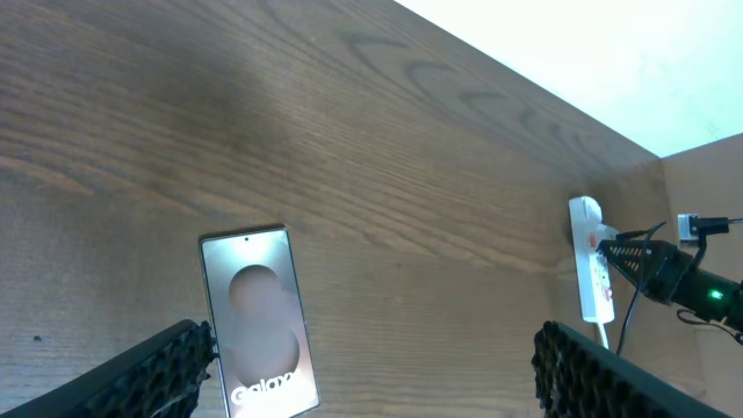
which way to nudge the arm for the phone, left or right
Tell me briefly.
Left, judging by the image.
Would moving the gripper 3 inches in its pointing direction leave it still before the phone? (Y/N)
Y
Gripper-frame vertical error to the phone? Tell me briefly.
About 7.6 inches down.
